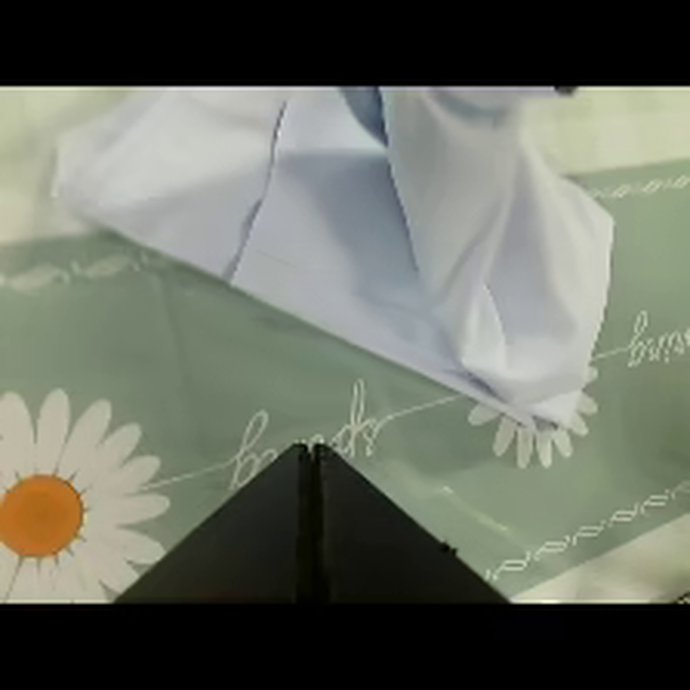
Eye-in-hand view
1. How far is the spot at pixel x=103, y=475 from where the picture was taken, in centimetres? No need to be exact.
36 cm
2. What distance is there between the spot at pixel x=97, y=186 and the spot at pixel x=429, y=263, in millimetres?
206 mm
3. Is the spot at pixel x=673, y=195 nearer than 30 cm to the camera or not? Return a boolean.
false
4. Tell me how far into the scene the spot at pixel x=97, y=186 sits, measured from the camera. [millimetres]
377 mm
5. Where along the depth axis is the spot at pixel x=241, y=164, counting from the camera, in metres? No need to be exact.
0.42 m
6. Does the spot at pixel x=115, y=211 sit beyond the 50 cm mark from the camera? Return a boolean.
false
